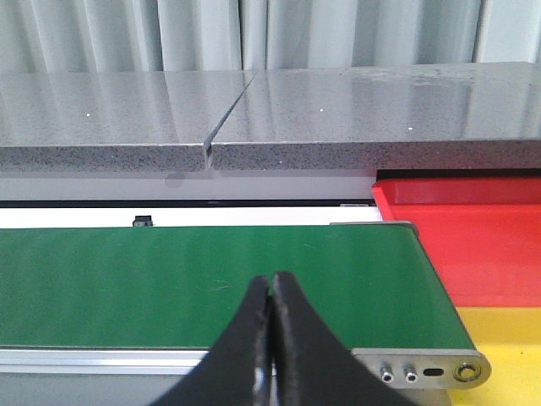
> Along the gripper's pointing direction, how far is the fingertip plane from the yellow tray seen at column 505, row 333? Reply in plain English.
17.7 cm ahead.
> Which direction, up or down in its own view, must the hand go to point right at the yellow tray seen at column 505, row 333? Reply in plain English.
Move down in the image.
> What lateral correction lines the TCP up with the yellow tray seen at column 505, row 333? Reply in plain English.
Just about 18.5 cm right.
